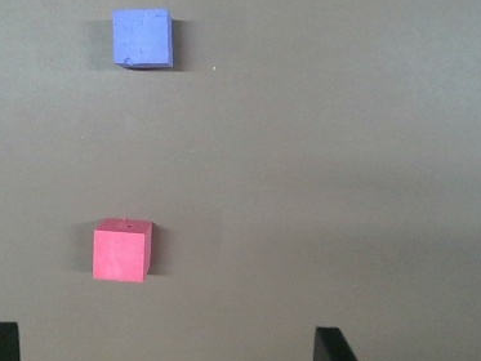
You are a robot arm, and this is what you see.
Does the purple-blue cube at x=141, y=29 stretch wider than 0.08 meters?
no
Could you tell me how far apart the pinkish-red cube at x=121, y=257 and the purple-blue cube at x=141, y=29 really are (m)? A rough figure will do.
0.26
